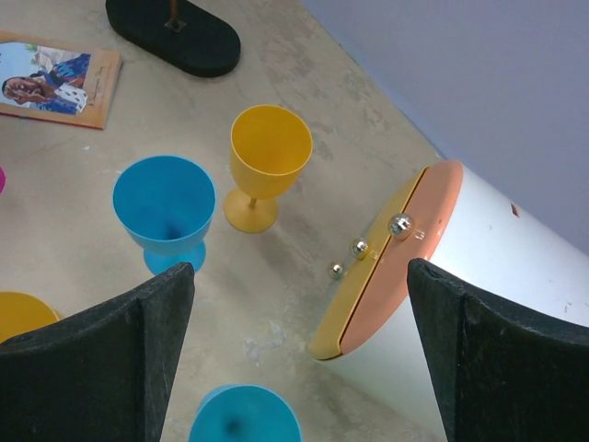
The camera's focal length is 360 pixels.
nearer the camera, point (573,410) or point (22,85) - point (573,410)
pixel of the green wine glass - not in the image
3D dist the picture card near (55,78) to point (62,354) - 0.567 m
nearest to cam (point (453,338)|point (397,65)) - point (453,338)
